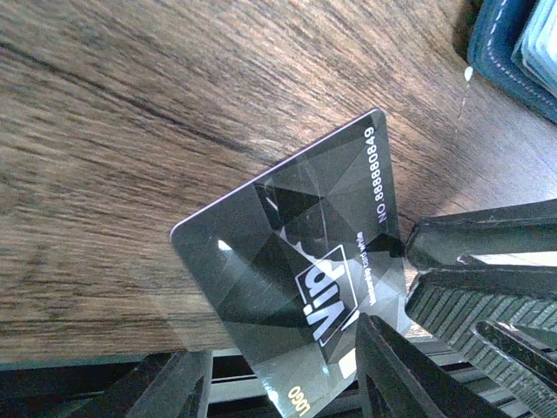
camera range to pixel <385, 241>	10 cm
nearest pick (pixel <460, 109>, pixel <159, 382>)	pixel <159, 382>
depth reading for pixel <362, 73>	7 cm
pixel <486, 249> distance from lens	9 cm
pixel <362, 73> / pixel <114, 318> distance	7 cm
